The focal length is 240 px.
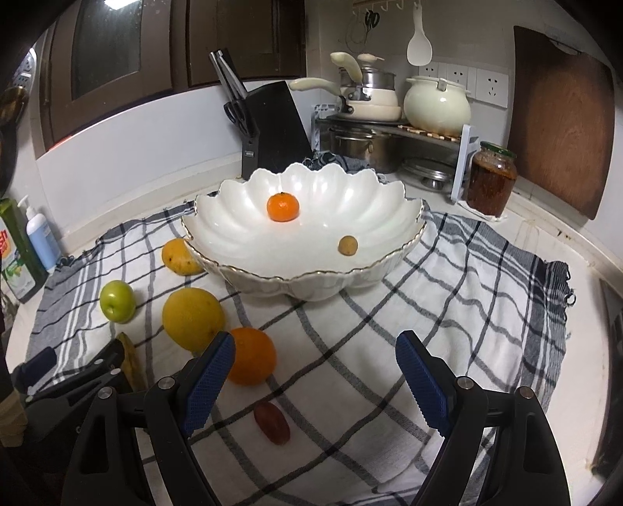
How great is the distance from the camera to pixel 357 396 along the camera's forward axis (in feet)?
0.531

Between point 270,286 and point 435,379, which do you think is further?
point 270,286

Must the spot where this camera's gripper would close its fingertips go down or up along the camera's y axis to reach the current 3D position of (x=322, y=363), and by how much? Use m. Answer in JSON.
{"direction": "down", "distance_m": 0.042}

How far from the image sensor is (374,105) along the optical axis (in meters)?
0.452

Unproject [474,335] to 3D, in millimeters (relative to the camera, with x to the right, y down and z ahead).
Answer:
(156, 66, 190)

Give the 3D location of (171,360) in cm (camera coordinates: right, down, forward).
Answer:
(-13.2, 8.6, 18.1)

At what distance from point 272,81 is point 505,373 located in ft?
2.368

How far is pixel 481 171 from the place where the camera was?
1.168 ft

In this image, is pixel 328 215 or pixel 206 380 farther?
pixel 328 215

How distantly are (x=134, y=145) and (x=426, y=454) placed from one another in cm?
66.4

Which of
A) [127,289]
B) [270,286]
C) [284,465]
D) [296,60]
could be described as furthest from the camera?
[296,60]

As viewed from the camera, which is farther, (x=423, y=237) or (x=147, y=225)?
(x=147, y=225)

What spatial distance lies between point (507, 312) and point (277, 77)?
76.0 centimetres

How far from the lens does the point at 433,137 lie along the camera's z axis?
381 mm

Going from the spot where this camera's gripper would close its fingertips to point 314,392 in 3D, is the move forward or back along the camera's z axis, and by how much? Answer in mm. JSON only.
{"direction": "forward", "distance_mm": 37}

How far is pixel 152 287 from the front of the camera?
0.837 feet

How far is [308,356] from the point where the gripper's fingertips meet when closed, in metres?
0.073

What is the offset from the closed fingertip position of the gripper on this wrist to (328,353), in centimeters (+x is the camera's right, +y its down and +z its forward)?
(1.0, 3.5, 6.4)

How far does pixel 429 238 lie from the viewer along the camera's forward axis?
12.49 inches

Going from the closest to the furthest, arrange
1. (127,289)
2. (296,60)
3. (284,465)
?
(284,465), (127,289), (296,60)

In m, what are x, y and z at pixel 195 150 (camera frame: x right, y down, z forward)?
(-0.281, -0.277, 0.467)

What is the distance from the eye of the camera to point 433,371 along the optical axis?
7.5 cm

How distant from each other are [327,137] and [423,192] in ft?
0.933

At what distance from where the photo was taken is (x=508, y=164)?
1.035 feet

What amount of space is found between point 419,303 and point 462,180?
12.40 inches

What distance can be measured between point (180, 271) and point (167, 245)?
0.045 meters

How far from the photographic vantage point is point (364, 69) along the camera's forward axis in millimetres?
406
